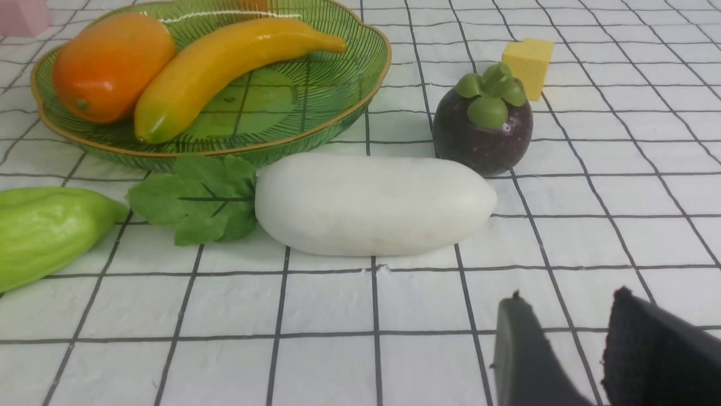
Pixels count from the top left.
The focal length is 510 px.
[INFO] the radish maximum length: 20 cm
[INFO] the radish width estimate: 6 cm
[INFO] the radish z distance from camera: 26 cm
